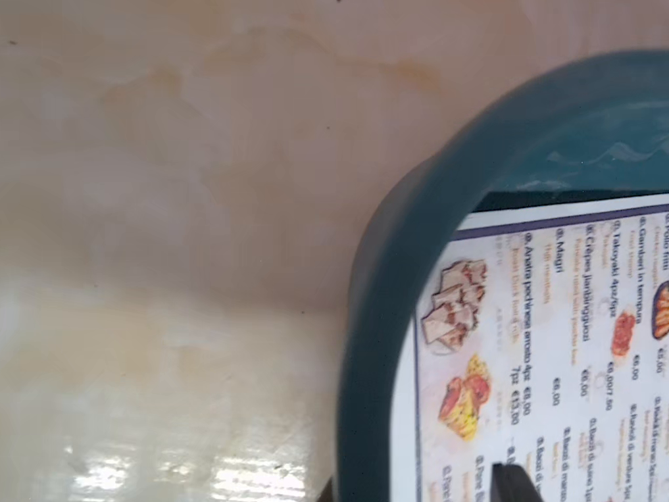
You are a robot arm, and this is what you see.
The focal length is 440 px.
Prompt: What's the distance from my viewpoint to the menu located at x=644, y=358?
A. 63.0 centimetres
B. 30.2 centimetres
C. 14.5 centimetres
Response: C

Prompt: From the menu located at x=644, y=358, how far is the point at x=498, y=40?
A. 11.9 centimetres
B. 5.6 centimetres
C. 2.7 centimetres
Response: A

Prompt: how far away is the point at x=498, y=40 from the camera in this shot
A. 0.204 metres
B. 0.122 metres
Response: B

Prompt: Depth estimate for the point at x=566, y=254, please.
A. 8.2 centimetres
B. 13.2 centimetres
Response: B

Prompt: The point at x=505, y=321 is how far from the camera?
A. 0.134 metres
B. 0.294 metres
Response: A

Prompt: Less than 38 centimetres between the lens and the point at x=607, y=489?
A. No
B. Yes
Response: B

